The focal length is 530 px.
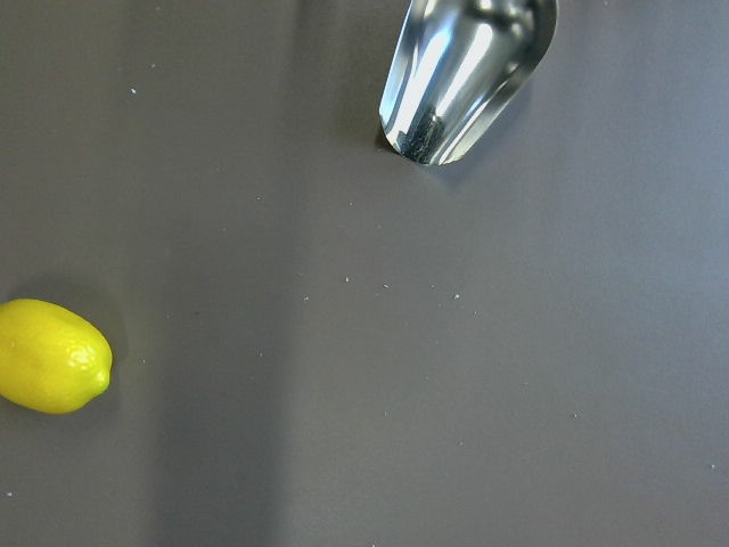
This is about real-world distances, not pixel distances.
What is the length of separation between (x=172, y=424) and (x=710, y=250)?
1.309 feet

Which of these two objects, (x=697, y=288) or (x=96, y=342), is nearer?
(x=96, y=342)

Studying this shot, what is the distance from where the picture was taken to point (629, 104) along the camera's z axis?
372 mm

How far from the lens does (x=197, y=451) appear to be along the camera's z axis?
36.9cm

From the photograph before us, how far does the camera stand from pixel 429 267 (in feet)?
1.216

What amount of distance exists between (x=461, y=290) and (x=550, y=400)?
0.327 feet

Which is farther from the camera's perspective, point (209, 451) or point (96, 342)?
point (209, 451)

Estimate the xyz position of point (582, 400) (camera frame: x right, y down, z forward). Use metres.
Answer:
(0.153, 0.091, 0.370)

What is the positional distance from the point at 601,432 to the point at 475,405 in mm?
91

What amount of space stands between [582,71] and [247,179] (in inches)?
9.82

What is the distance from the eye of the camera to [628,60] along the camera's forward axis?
0.372 metres

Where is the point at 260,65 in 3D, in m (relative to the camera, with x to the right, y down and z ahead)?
(-0.074, -0.146, 0.372)

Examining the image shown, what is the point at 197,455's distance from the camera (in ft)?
1.209

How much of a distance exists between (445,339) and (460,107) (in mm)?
159

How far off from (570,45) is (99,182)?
1.139 feet

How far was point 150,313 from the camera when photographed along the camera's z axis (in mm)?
370

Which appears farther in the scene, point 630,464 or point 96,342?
point 630,464

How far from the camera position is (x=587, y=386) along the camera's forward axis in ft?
1.213

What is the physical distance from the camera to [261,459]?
36.8cm

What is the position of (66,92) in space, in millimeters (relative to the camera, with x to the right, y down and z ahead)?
(-211, -127, 372)

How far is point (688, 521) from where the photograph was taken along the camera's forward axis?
1.214 feet
